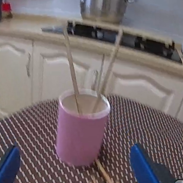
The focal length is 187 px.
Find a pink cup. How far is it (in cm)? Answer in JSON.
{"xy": [79, 133], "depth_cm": 27.8}
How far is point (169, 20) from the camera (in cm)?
109.2
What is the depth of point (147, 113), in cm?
50.0
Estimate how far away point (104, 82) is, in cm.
32.0
